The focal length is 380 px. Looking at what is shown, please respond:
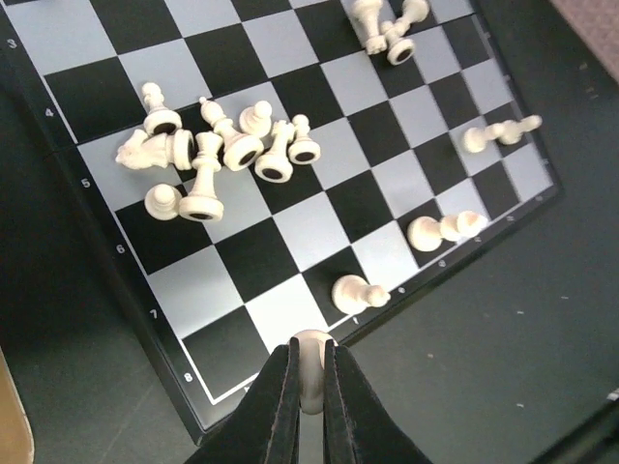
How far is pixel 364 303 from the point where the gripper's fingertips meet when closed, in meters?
0.08

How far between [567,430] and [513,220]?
0.15 metres

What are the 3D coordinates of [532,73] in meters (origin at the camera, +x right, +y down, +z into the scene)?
(0.171, -0.124, 0.289)

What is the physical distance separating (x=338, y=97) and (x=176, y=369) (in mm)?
160

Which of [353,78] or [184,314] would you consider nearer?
[184,314]

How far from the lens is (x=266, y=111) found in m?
0.17

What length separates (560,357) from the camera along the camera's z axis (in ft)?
0.87

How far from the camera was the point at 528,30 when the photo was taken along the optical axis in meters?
0.29

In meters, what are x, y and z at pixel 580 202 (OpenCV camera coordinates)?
(0.209, -0.025, 0.291)

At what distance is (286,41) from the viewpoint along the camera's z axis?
0.20 meters

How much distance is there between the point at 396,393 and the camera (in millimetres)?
216

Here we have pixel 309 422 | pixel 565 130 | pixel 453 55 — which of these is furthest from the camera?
pixel 565 130

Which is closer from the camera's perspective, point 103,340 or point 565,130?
point 103,340

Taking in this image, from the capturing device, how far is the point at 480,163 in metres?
0.24

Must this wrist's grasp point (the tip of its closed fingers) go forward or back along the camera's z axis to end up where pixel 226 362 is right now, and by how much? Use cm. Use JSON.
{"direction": "forward", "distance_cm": 7.6}

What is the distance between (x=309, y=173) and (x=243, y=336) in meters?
0.09

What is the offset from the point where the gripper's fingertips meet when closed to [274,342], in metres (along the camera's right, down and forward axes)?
(-0.018, 0.018, 0.085)

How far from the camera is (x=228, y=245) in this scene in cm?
17.8

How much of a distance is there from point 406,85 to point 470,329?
0.16 m

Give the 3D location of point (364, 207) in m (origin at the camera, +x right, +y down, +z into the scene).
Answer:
(0.029, -0.015, 0.205)

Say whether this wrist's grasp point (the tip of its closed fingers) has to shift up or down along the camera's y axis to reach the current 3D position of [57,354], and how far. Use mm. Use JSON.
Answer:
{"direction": "down", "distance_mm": 19}

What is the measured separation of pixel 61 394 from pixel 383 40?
0.24 meters

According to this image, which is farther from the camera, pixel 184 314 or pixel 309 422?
pixel 309 422

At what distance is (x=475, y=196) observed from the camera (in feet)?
0.77

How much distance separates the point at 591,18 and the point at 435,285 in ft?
0.89

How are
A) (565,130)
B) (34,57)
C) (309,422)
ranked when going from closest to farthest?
(34,57)
(309,422)
(565,130)

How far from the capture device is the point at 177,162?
0.16 meters
